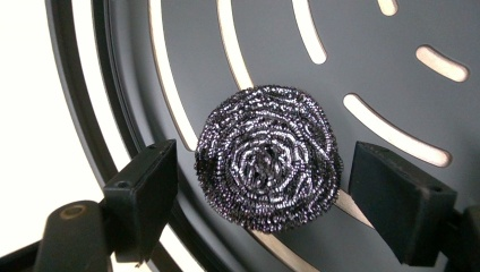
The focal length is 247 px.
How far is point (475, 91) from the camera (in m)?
0.115
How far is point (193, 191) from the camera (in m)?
0.136
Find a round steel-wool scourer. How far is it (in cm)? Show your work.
Location: (269, 157)
Opposite edges: (246, 90), (287, 227)
Span in the image = √((287 - 246)² + (227 - 90)²) = 143 px
True span ≈ 5.5 cm
Distance = focal length · true span / span in the image = 247 · 5.5 / 143 = 9.5 cm
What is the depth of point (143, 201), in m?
0.068
